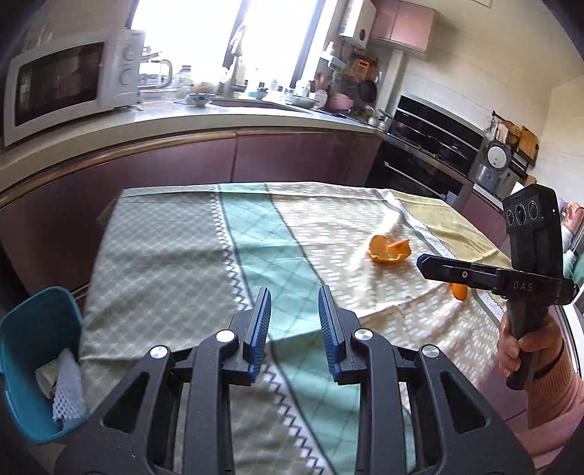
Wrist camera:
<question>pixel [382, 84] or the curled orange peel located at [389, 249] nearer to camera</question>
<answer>the curled orange peel located at [389, 249]</answer>
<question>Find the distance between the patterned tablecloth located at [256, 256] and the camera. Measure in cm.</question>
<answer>25.7 centimeters</answer>
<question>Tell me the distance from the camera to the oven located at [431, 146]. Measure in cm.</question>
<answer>151.7 centimeters</answer>
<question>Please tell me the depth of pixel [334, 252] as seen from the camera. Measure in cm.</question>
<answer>30.3 centimeters</answer>
